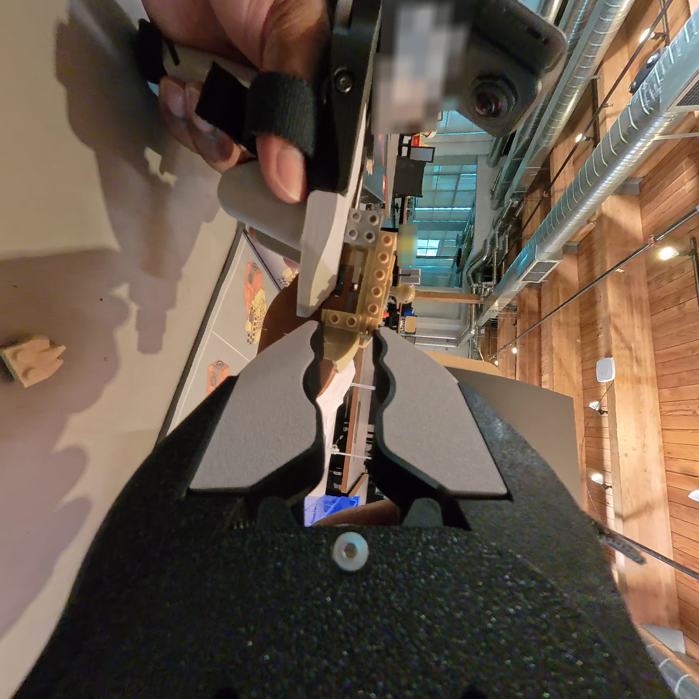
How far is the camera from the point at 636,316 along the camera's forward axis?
3100 millimetres

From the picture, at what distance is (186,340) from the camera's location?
200mm

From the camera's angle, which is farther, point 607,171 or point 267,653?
point 607,171

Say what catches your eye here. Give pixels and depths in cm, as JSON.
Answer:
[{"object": "loose tan brick", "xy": [32, 359], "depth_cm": 11.3}]

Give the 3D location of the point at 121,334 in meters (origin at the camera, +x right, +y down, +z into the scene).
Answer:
(-0.120, -0.008, 0.154)

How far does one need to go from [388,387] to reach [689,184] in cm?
443.7

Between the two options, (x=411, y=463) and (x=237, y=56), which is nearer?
(x=411, y=463)

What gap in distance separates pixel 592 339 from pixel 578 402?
87.8cm

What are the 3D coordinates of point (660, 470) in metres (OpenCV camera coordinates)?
(2.937, 1.141, 2.772)

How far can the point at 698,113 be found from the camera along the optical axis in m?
2.413

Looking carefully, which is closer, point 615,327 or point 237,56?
point 237,56

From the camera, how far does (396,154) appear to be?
288.3 centimetres

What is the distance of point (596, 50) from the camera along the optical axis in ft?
11.609

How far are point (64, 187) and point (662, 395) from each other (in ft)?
13.864

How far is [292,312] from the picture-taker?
146 mm

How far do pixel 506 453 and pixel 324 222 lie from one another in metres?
0.106

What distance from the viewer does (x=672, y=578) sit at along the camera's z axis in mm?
2576

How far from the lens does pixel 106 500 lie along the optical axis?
0.154 meters
